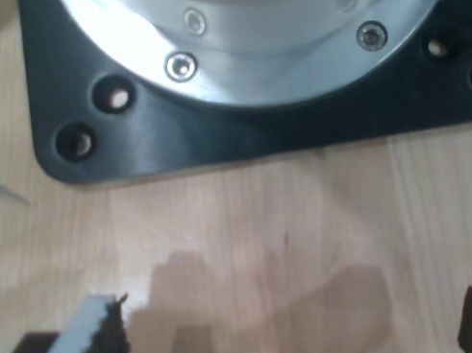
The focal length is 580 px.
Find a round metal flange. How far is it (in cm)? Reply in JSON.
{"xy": [285, 51], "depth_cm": 16.3}
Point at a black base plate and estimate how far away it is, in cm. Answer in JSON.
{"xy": [165, 132], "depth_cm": 17.2}
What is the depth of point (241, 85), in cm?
16.3
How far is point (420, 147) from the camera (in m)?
0.177
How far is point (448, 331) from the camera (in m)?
0.171
